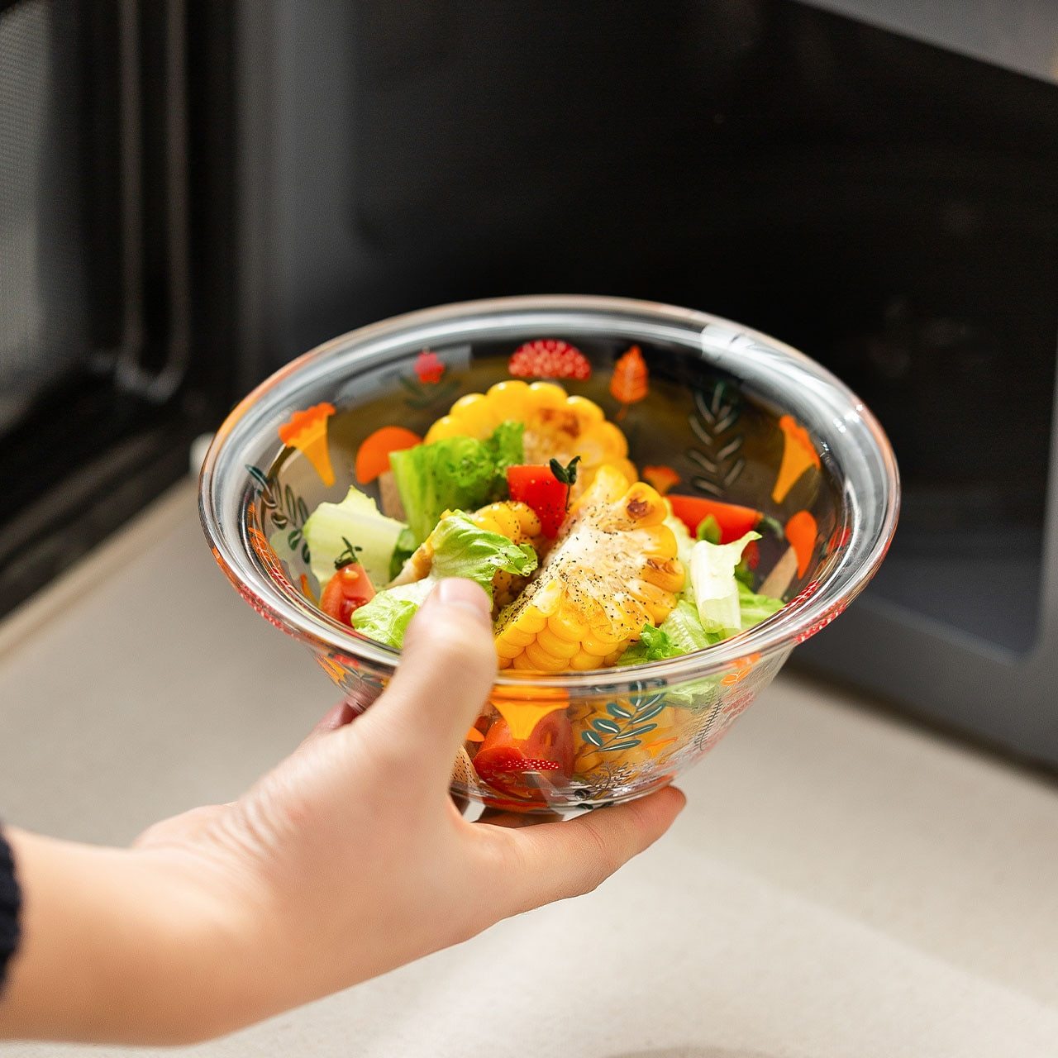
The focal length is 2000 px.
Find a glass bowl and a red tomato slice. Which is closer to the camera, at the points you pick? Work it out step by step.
Glass bowl: pixel (665, 423), depth ≈ 52.3 cm
Red tomato slice: pixel (526, 755), depth ≈ 44.1 cm
Comparison: 44.1 < 52.3
Closer to the camera: red tomato slice
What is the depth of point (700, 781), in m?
0.58
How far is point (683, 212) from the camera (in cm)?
55.2
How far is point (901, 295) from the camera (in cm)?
53.3
